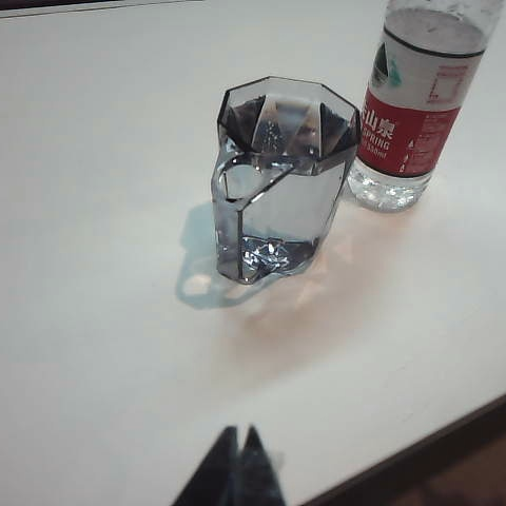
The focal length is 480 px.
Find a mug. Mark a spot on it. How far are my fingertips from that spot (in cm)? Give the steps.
Where the fingertips would meet: at (240, 446), depth ~ 9.5 cm
Mug: at (280, 179), depth ~ 24.8 cm
Forward = object depth - fingertip depth = 24.8 - 9.5 = 15.3 cm
Right of the fingertips ~ 0.6 cm
Down from the fingertips ~ -7.7 cm
Distance = sqrt(forward**2 + right**2 + down**2) = sqrt(15.3**2 + 0.6**2 + (-7.7)**2) = 17.1 cm
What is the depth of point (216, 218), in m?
0.263
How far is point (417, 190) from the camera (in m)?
0.366
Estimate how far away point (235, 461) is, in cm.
9.1
